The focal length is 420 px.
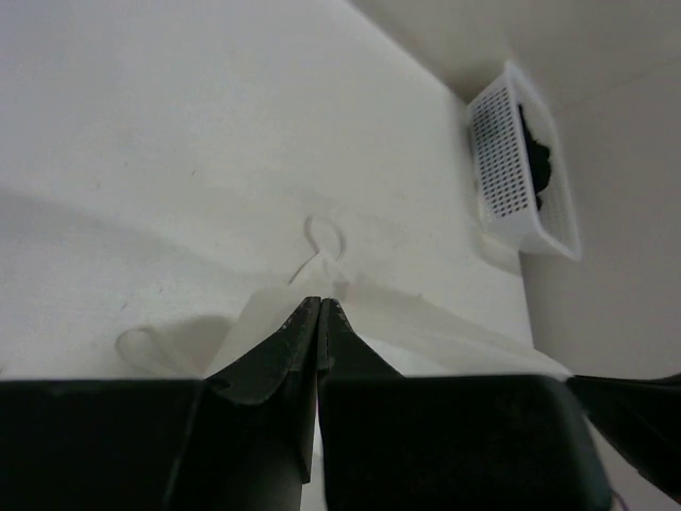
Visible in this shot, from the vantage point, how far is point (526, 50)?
2.419 ft

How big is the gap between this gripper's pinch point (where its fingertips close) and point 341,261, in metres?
0.32

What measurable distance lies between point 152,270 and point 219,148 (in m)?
0.14

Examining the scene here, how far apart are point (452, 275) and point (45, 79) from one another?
54.0 centimetres

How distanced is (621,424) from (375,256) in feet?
0.97

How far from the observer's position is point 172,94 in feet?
1.18

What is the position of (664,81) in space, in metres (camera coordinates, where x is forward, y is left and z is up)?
(0.767, -0.619, 0.336)

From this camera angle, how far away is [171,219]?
335mm

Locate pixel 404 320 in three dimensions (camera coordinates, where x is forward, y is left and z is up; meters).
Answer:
(0.525, -0.091, -0.075)

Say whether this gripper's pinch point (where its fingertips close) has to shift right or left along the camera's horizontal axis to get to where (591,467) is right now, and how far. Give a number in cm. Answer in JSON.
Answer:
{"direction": "right", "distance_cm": 2.3}

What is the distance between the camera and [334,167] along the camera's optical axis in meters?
0.49

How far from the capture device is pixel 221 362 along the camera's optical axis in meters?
0.34

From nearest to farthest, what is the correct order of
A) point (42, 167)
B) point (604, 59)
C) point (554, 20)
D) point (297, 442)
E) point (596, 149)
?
point (297, 442)
point (42, 167)
point (554, 20)
point (604, 59)
point (596, 149)

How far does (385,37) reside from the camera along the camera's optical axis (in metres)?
0.66

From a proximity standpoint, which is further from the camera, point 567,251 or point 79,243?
point 567,251

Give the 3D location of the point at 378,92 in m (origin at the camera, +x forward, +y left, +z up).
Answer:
(0.603, -0.066, 0.247)

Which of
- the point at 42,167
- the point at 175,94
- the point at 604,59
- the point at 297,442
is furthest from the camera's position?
the point at 604,59

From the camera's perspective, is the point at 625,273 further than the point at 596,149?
No

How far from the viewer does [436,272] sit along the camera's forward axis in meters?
0.60

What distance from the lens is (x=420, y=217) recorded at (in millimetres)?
608

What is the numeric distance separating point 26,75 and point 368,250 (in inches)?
14.04

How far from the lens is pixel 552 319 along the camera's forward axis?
830mm

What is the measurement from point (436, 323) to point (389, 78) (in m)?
0.38

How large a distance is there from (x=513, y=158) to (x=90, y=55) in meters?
0.62

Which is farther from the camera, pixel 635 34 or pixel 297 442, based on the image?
pixel 635 34

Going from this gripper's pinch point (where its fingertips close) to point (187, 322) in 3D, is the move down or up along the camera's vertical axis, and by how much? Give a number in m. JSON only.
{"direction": "down", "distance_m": 0.031}

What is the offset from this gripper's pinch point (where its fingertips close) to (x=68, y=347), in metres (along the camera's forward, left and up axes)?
(0.116, 0.166, -0.039)
